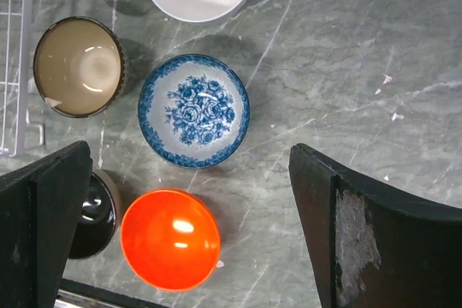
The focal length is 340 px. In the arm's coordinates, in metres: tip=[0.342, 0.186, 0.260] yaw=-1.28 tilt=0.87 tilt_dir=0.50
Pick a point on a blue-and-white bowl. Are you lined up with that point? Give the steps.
Blue-and-white bowl: at (193, 109)
Spot straight below the gripper: (245, 118)
Offset right in the picture ≈ -0.066 m
Offset up in the picture ≈ 0.006 m
Picture right, in the arm's axes = (cos(yaw), sin(yaw)) = (cos(-1.28), sin(-1.28)) = (0.287, -0.958)
Picture up, in the arm's axes = (-sin(yaw), cos(yaw)) = (0.958, 0.287)
Move = offset right × picture right + offset up × picture up = -0.066 × (0.287, -0.958) + 0.006 × (0.958, 0.287) = (-0.013, 0.065) m
Target = tip + move = (0.342, 0.186) + (-0.013, 0.065) = (0.329, 0.251) m
Length of the move = √((-0.013)² + 0.065²) = 0.066 m
Lined up (within 0.02 m)? 0.066 ≥ 0.02, so no
